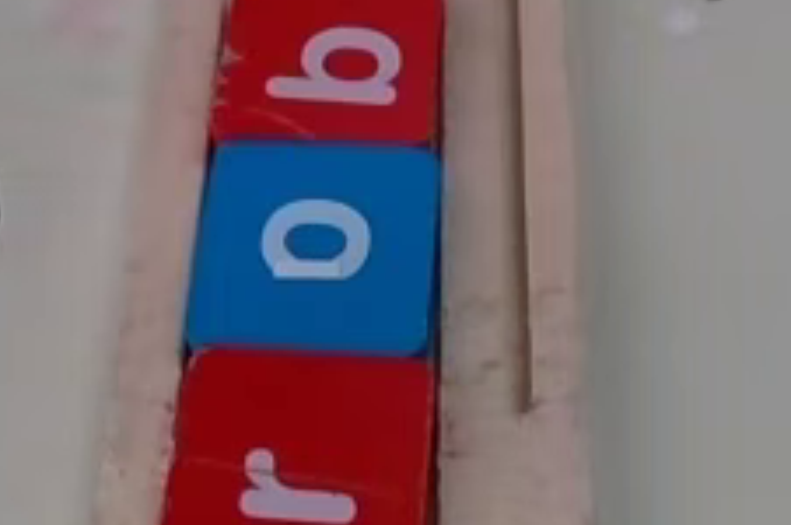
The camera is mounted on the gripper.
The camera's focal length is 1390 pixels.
[request] Does the blue block fit in 1 cm of space side to side? Reply YES or NO.
[reply] NO
[request] How far away does the blue block sit from the point where this was shot in cm? No need to be exact.
[reply] 17 cm
